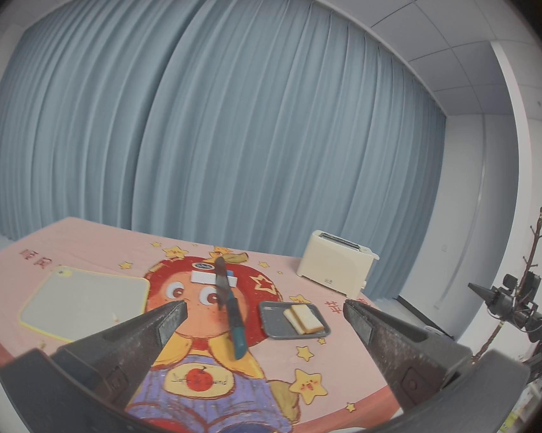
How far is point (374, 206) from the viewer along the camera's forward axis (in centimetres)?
143.9

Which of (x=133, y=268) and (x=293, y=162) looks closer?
(x=133, y=268)

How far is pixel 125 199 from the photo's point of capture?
0.86 metres

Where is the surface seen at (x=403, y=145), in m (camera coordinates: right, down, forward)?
(1.364, -0.735, 1.388)

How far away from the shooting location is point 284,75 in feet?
3.20

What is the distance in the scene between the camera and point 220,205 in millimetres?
1073

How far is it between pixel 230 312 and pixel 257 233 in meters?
0.94

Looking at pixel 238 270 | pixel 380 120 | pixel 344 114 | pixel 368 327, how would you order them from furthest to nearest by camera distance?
pixel 380 120 > pixel 344 114 > pixel 238 270 > pixel 368 327

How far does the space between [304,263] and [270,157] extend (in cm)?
77.0

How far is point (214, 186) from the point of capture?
103.5 centimetres

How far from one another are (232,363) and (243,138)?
109.7cm

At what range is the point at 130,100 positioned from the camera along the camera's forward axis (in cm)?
72.0

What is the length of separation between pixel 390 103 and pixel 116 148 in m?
2.32

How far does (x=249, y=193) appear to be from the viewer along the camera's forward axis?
43.57 inches

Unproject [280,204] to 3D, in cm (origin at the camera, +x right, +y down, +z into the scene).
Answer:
(6.6, -8.4, 118.8)

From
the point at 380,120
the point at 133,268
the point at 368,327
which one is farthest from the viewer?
the point at 380,120

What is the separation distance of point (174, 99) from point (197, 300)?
1.17 meters

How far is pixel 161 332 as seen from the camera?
0.203 ft

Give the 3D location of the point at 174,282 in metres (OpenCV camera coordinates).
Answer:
(-0.238, 0.164, 0.355)

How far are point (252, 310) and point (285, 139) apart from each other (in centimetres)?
107.2

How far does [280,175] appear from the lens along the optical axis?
1149 mm

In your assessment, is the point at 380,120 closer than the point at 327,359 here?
No
